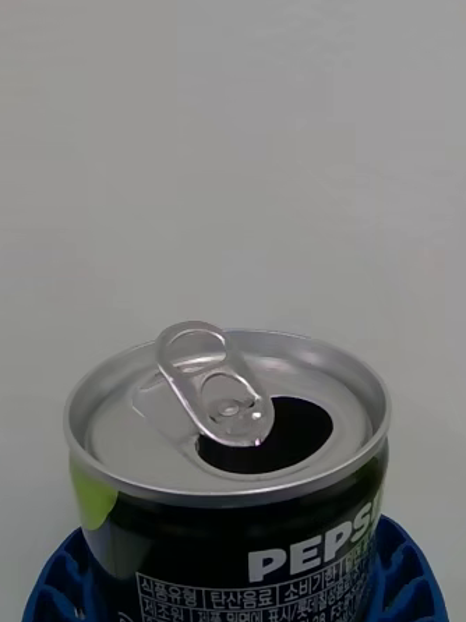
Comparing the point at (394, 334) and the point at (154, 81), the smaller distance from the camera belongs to the point at (154, 81).
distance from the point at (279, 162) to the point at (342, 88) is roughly 3.1 centimetres
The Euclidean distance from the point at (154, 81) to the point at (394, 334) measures 12.6 centimetres.
